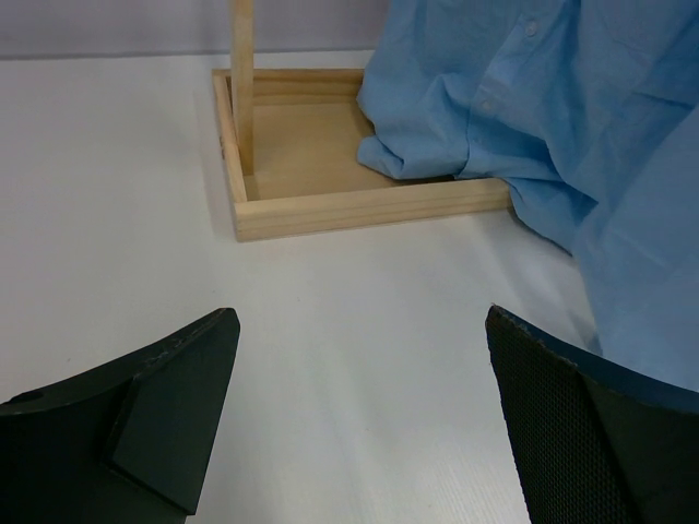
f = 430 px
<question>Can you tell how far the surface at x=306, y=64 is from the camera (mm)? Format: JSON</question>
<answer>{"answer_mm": 672}</answer>
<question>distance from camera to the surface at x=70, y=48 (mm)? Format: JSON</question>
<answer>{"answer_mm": 598}</answer>
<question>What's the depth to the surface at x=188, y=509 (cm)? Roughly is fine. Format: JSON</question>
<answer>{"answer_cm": 11}</answer>
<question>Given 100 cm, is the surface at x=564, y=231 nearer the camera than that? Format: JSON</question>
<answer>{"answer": true}</answer>
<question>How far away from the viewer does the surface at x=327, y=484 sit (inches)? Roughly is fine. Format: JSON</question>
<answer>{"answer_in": 14}</answer>
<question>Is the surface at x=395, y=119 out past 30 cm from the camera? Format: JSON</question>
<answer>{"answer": true}</answer>
